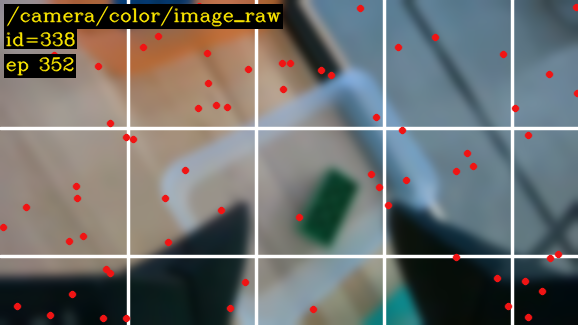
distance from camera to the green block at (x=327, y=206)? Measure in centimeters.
26.2 centimeters
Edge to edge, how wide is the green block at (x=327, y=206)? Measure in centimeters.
3.5 centimeters
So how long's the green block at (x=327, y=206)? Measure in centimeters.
6.4 centimeters
